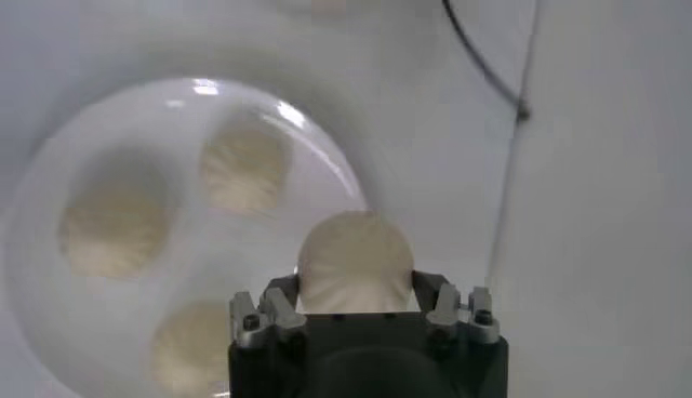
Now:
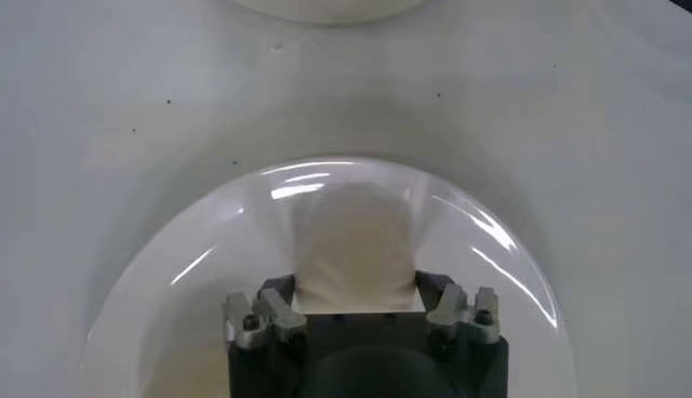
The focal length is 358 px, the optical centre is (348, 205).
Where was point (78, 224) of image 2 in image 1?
[38, 76]
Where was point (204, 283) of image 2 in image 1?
[131, 148]
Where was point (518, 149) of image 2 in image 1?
[377, 126]
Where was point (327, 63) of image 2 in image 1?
[262, 25]
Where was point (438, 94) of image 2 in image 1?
[334, 72]
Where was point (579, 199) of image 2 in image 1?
[408, 171]
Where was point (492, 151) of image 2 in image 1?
[360, 122]
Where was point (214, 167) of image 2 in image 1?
[160, 70]
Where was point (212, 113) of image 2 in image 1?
[169, 31]
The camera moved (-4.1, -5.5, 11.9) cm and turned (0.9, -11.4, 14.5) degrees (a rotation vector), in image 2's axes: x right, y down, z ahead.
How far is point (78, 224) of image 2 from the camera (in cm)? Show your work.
Same point in image 1: (38, 76)
Lens distortion: small
With the camera's turn undone = (38, 76) rotated by (-0.9, 11.4, -14.5) degrees = (128, 161)
Disparity in y = 161 - 224 = -63 px
Pixels from centre = 161 - 205 = -44 px
Depth = (focal length * move down - pixels from centre * move ahead) / disparity = (358 * (-5.5) - (-44) * 11.9) / (-63) = (-1969 - (-523.6)) / (-63) = -1445.4 / (-63) = 22.9 cm
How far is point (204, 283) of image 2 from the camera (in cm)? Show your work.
Same point in image 1: (131, 148)
Lens distortion: small
With the camera's turn undone = (131, 148) rotated by (-0.9, 11.4, -14.5) degrees = (213, 201)
Disparity in y = 201 - 283 = -82 px
Pixels from centre = 201 - 205 = -4 px
Depth = (focal length * move down - pixels from centre * move ahead) / disparity = (358 * (-5.5) - (-4) * 11.9) / (-82) = (-1969 - (-47.6)) / (-82) = -1921.4 / (-82) = 23.4 cm
